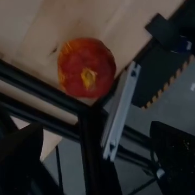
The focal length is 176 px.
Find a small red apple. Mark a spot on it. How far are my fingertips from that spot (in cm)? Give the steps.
Where the fingertips would meet: at (100, 129), depth ≈ 11.0 cm
Small red apple: at (87, 66), depth ≈ 19.5 cm
Ahead = object depth - fingertip depth = 19.5 - 11.0 = 8.5 cm
Right of the fingertips ≈ -0.7 cm
Down from the fingertips ≈ -5.5 cm
Total distance = √(ahead² + right² + down²) = √(8.5² + (-0.7)² + (-5.5)²) = 10.1 cm
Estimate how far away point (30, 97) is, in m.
0.301
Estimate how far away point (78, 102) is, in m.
0.313
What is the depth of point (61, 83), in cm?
21.3
